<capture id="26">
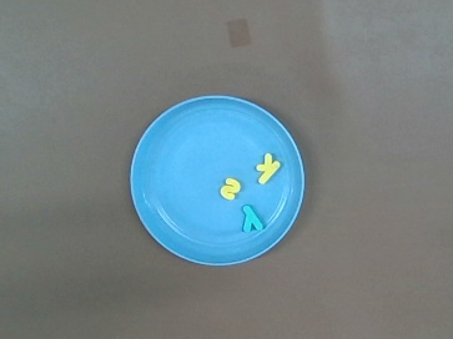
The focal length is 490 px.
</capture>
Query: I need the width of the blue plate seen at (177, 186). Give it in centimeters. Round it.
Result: about 20 cm
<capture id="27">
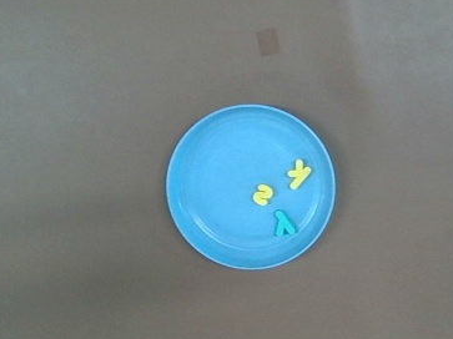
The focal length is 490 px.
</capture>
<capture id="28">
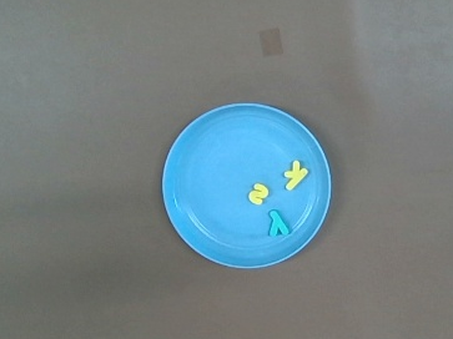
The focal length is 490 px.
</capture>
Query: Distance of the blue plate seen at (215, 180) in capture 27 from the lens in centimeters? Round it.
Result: about 59 cm
